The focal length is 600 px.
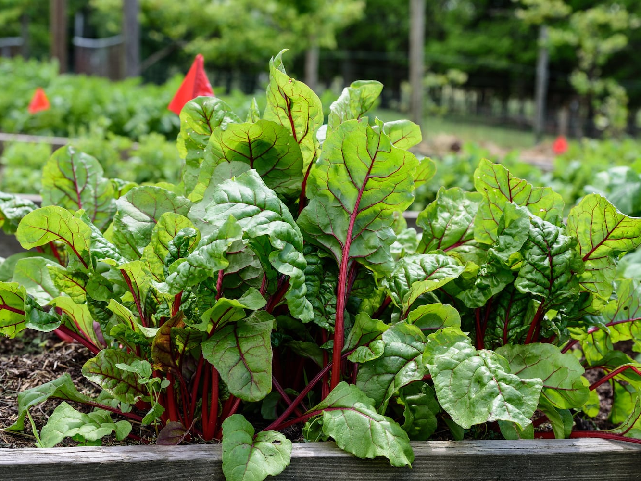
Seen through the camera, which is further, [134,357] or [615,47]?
[615,47]

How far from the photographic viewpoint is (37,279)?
5.28ft

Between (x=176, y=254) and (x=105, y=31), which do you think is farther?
(x=105, y=31)

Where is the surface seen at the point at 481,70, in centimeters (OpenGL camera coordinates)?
(715, 753, -2663)

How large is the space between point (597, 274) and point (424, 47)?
92.2ft

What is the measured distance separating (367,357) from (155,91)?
7.56 metres

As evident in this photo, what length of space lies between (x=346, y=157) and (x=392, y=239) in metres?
0.22

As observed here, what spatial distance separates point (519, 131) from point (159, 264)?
21874 mm

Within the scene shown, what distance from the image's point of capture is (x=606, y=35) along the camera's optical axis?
2142 cm

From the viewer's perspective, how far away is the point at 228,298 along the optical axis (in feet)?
4.19

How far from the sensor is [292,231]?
119cm

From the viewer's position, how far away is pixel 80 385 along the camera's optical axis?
66.4 inches

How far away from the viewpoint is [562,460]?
1.36m

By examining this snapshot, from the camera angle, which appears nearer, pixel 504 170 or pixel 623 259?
pixel 504 170

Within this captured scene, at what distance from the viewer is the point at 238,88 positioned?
24.3 metres

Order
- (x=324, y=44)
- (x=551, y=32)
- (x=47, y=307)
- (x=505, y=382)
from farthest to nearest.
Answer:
(x=551, y=32) → (x=324, y=44) → (x=47, y=307) → (x=505, y=382)

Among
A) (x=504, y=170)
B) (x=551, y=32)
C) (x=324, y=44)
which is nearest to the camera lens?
(x=504, y=170)

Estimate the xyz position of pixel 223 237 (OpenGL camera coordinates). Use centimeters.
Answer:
(-18, 1, -112)

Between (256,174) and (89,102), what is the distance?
6110 millimetres

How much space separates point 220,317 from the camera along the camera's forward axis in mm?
1233

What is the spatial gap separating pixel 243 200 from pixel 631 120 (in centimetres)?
2496

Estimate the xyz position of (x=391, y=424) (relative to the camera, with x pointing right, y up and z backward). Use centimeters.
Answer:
(15, -38, -123)

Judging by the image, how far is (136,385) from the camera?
137cm
